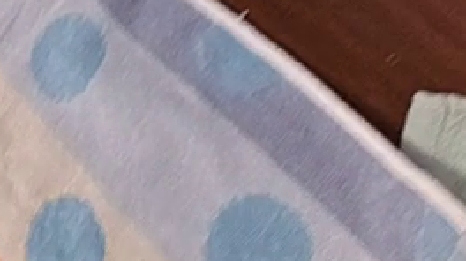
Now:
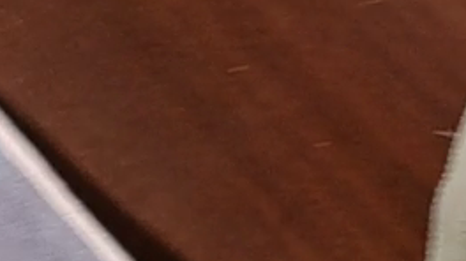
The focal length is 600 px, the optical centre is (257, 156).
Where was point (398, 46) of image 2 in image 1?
[417, 91]
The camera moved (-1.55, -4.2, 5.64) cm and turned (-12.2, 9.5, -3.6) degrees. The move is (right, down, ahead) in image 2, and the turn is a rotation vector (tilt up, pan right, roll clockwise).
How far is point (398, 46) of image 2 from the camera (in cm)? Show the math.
Same point in image 1: (417, 91)
Lens distortion: too large to triangulate
Depth ≈ 18.9 cm
